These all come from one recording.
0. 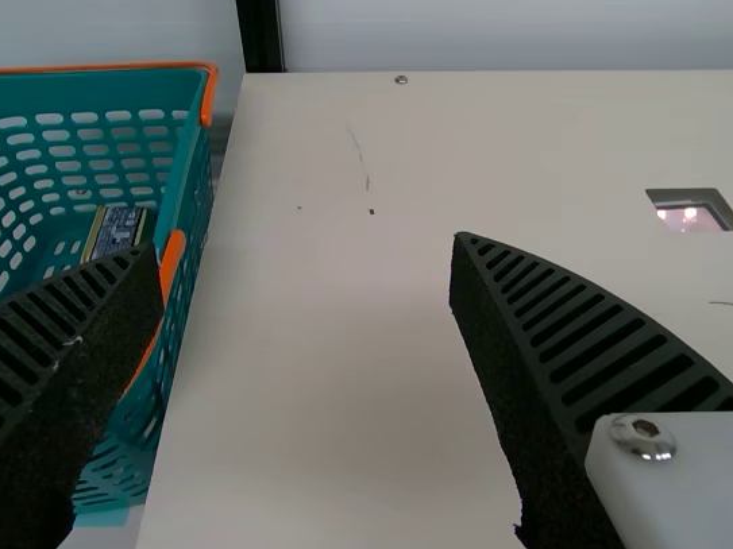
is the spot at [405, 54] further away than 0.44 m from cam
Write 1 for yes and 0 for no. 1
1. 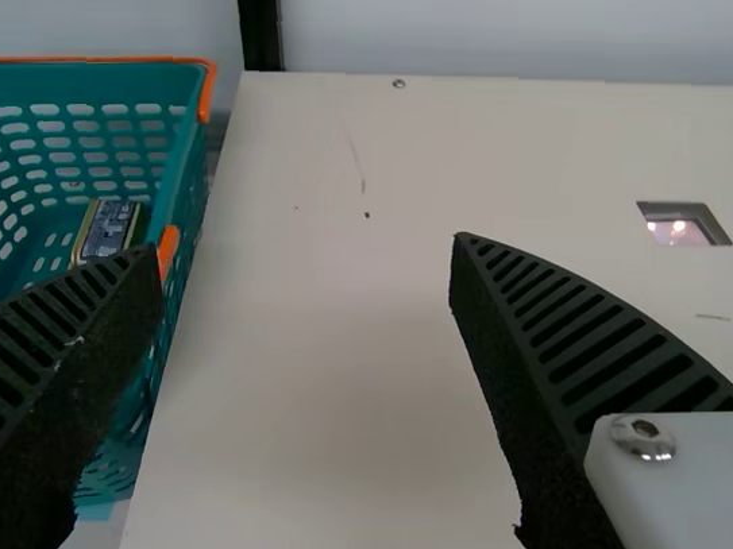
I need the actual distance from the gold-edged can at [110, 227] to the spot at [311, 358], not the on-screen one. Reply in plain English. The distance from the gold-edged can at [110, 227] to the spot at [311, 358] is 0.229 m.
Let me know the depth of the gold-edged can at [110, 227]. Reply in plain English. The gold-edged can at [110, 227] appears at a camera distance of 0.438 m.
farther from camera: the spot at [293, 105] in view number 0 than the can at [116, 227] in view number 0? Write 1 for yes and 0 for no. 1
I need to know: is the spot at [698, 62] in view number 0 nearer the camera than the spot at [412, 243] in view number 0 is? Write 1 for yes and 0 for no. 0
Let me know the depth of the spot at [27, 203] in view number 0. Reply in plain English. The camera sees the spot at [27, 203] in view number 0 at a depth of 0.479 m.
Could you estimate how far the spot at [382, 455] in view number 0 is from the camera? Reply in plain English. The depth of the spot at [382, 455] in view number 0 is 0.298 m.
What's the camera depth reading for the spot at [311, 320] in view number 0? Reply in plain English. The scene depth at the spot at [311, 320] in view number 0 is 0.355 m.
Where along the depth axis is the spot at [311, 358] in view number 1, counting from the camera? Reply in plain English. The distance between the camera and the spot at [311, 358] in view number 1 comes out to 0.338 m.
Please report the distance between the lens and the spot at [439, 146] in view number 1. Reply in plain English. From where the picture was taken, the spot at [439, 146] in view number 1 is about 0.484 m away.
